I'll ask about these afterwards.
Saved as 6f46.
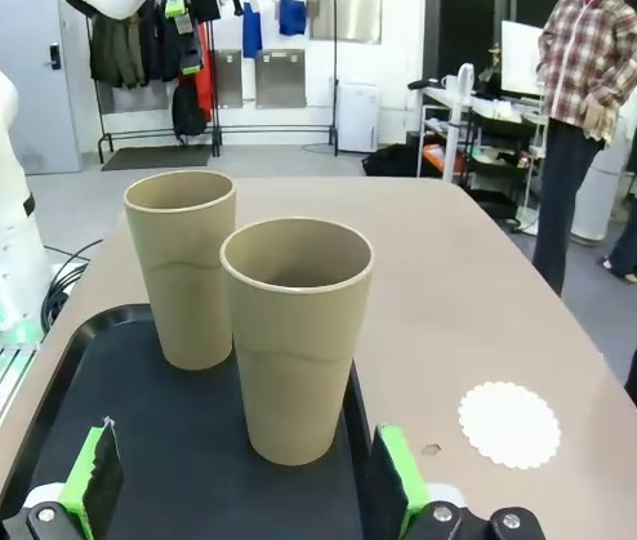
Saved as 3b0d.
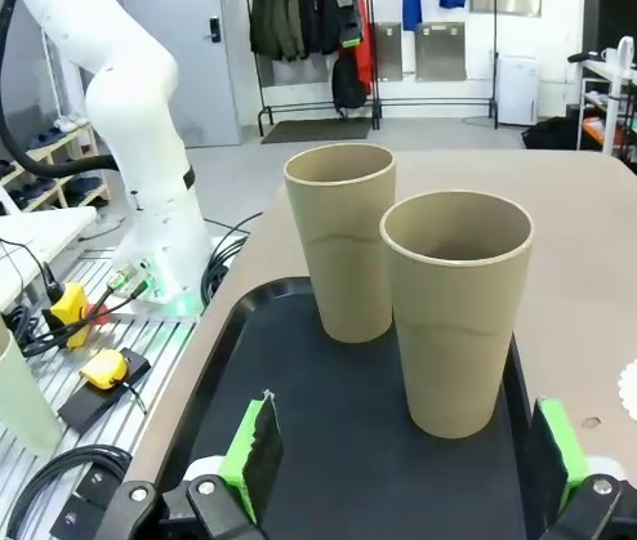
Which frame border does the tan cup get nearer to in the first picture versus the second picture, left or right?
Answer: left
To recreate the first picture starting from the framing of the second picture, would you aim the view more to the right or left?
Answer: right
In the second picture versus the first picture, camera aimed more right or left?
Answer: left
